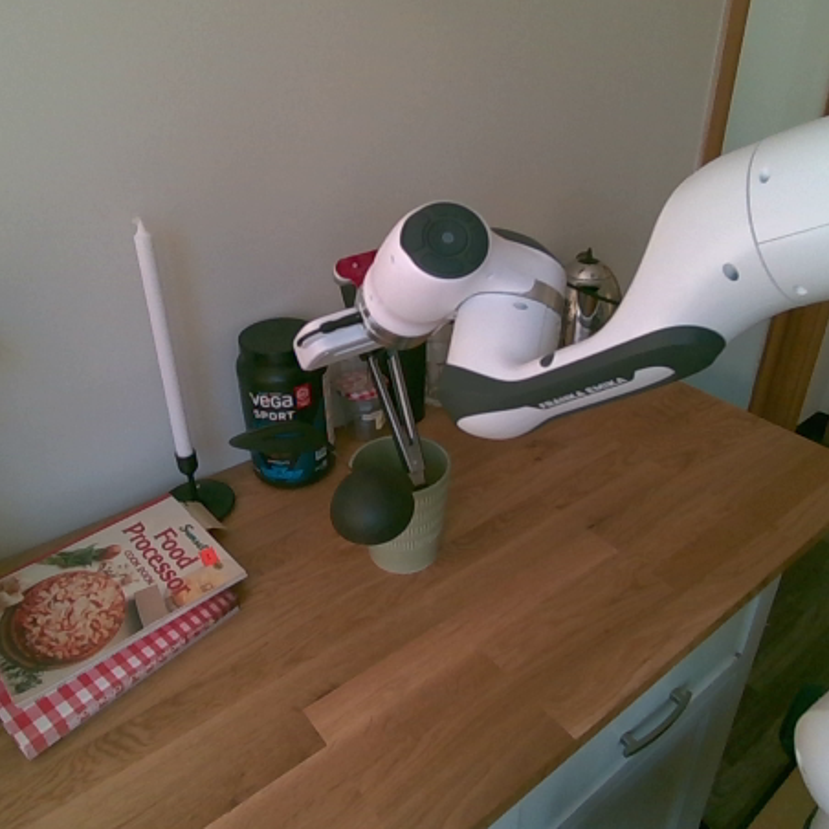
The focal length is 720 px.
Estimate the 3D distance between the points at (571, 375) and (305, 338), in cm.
28.3
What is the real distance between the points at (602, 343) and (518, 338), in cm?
10.2
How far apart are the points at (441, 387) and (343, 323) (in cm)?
13.7
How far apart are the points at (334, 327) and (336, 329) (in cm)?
0.4
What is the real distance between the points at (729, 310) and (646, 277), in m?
0.058
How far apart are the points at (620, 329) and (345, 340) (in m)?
0.304
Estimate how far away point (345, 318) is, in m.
0.716
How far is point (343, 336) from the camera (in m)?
0.730
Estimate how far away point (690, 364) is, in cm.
50.3
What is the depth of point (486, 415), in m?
0.611
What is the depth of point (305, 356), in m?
0.749
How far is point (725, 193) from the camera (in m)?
0.451
